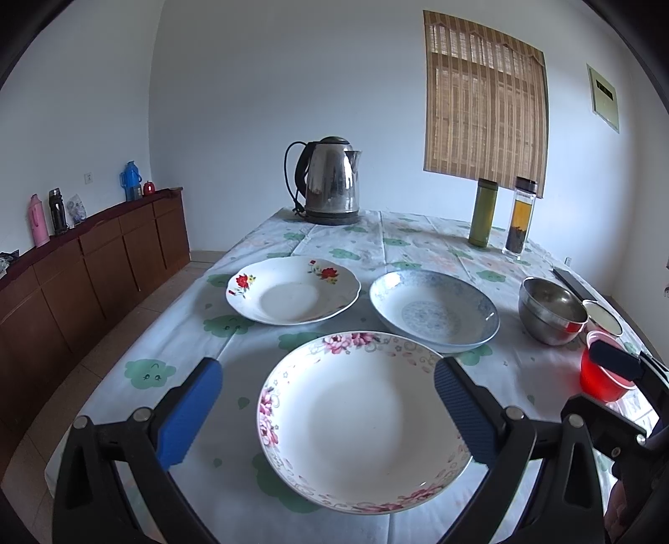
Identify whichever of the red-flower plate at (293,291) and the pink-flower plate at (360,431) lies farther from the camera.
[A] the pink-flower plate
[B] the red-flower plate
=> B
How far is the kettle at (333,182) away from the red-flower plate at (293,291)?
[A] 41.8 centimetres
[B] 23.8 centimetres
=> A
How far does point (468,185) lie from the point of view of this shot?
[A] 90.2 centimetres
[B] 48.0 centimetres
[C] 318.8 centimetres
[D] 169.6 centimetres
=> D
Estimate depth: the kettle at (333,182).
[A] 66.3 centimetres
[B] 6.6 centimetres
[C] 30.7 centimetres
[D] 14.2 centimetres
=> A
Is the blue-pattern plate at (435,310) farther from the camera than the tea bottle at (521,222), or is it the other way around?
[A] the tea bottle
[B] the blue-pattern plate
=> A
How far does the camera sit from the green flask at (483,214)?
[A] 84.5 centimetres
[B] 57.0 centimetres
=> B
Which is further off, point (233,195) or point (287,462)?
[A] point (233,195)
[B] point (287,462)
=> A
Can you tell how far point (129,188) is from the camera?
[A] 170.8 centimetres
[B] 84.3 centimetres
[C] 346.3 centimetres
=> A
